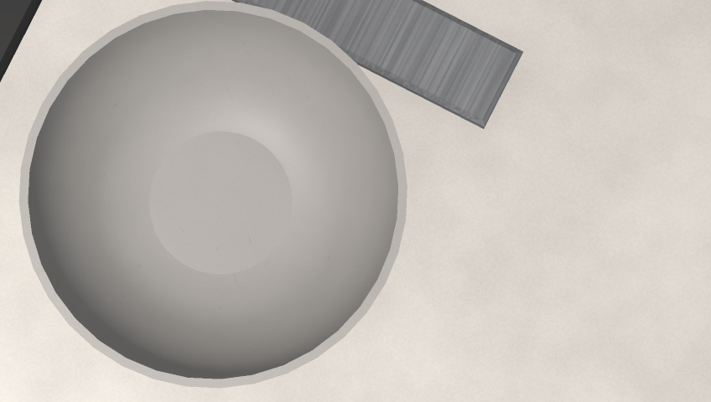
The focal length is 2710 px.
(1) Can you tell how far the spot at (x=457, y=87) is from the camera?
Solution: 951 millimetres
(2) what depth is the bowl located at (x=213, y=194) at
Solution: 957 millimetres
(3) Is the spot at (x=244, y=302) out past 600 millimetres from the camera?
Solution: yep
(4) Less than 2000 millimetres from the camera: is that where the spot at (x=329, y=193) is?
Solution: yep
